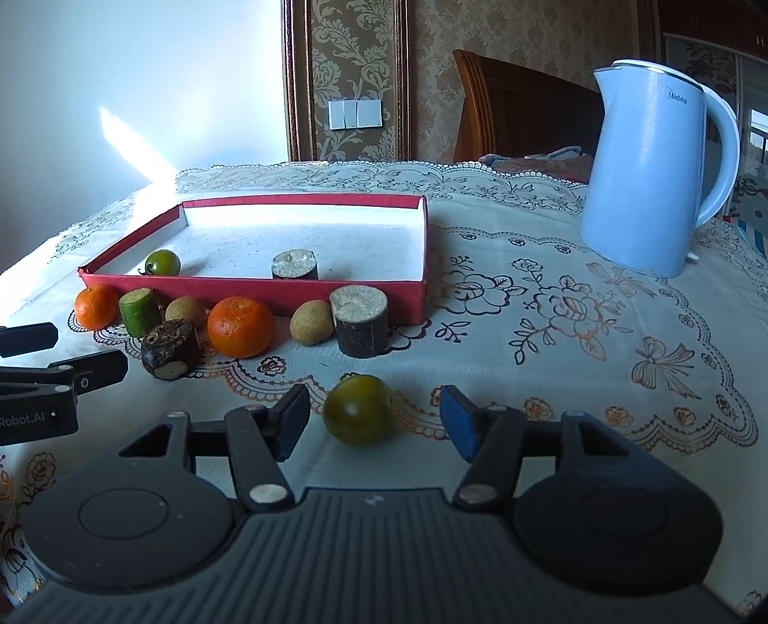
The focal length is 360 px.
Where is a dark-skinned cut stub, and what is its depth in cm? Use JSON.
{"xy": [294, 265], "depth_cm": 25.0}
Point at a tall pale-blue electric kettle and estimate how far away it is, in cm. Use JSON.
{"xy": [653, 187], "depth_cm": 27.2}
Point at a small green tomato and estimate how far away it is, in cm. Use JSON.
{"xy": [163, 262], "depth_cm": 28.0}
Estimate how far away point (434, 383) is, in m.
0.196
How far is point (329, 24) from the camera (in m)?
0.790
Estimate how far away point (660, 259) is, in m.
0.295
